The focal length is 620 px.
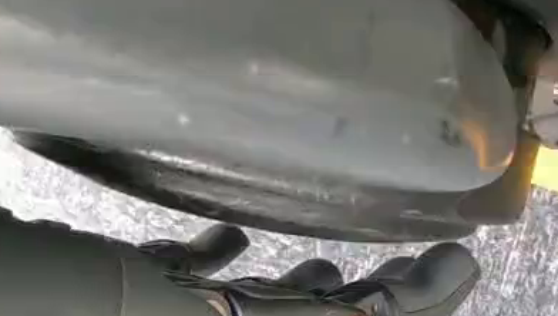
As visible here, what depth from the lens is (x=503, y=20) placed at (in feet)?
0.287

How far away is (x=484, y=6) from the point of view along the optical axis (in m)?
0.086

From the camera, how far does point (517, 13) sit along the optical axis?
0.088 m

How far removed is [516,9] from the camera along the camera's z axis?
86 millimetres
